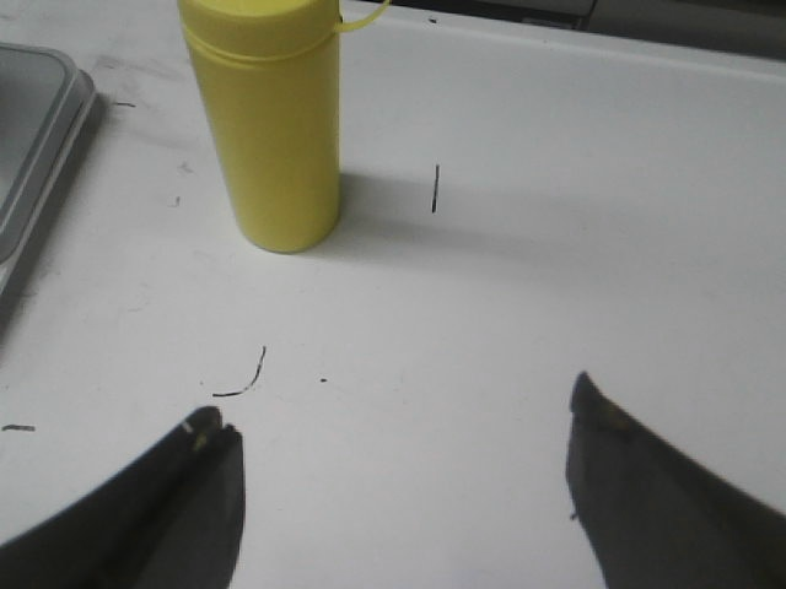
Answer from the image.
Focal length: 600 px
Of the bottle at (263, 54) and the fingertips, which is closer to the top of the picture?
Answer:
The bottle at (263, 54) is nearer the top of the picture than the fingertips.
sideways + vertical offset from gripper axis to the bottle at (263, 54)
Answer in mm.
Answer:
It's 51 mm left and 70 mm up.
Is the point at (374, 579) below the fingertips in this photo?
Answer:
Yes.
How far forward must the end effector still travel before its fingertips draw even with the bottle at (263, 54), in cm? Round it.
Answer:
The bottle at (263, 54) is 14 cm ahead.
